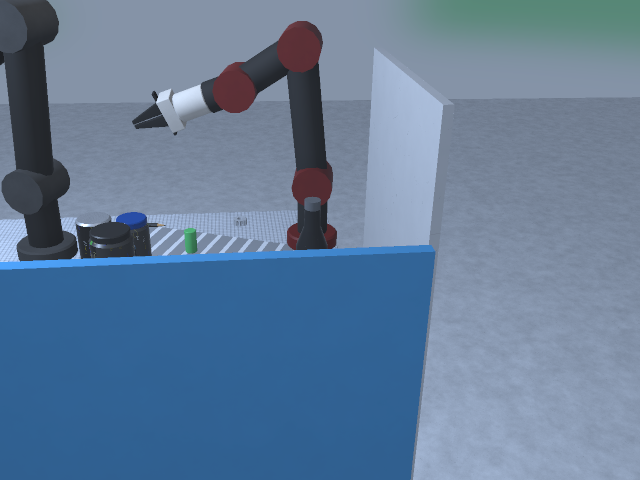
Using depth, how far is the cylinder at (190, 240) from the point at (207, 121) (cm)? Tell me briefly. Estimated: 382 cm.
quick check: the point at (430, 218) or the point at (296, 239) closer to cam? Answer in a sentence. That would be the point at (430, 218).
How much distance separates the camera from the cylinder at (190, 240) (cm)? Tell me briefly. Looks like 150 cm.
is the point at (51, 10) more distant from the lens than the point at (207, 121)
Return a boolean. False
Please estimate how far the point at (32, 97) lies from the point at (430, 218). Measure in cm. Answer in a sentence. It's about 82 cm.
Going by depth from the camera, is the point at (54, 111) the nearer one relative to the point at (32, 97)? Return a boolean. False
